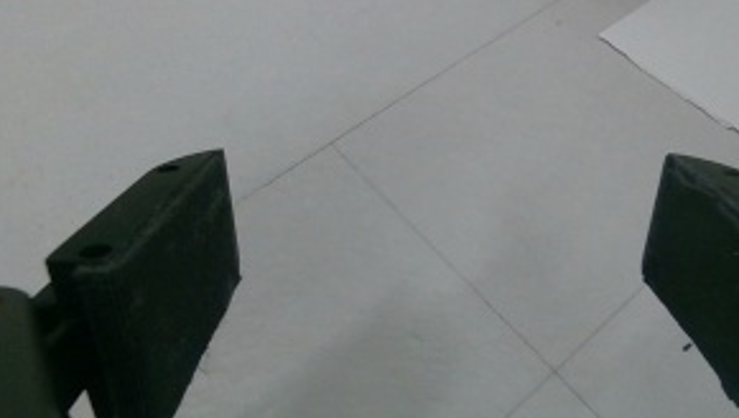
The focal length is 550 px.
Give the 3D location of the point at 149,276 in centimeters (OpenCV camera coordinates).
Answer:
(-2.9, 0.9, 7.3)

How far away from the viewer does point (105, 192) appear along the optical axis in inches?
6.42

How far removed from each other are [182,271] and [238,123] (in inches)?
3.97

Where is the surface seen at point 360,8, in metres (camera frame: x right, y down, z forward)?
(-0.003, -0.072, 0.202)

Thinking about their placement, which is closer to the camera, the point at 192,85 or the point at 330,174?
the point at 330,174

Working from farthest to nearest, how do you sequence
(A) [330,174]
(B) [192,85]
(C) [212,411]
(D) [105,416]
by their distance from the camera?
1. (B) [192,85]
2. (A) [330,174]
3. (C) [212,411]
4. (D) [105,416]

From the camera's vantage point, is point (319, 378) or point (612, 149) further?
point (612, 149)

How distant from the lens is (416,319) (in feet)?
0.45

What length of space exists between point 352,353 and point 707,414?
0.277 feet

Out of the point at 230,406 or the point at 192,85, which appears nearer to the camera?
the point at 230,406

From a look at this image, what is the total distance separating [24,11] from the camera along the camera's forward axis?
20.8 cm

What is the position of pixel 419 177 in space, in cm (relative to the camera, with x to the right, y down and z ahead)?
(1.5, -0.9, 16.2)

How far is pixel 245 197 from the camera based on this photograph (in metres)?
0.16

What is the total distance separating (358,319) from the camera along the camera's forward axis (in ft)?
0.45

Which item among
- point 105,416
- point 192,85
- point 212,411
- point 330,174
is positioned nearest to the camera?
point 105,416

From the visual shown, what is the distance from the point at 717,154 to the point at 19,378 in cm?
17.8

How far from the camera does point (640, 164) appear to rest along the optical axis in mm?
161

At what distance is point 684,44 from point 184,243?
182 millimetres

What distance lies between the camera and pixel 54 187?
0.17 metres

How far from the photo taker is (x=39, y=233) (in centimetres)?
15.6

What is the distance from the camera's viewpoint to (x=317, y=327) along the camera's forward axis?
0.452 ft

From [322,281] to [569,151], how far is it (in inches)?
3.29

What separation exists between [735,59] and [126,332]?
20.2 centimetres
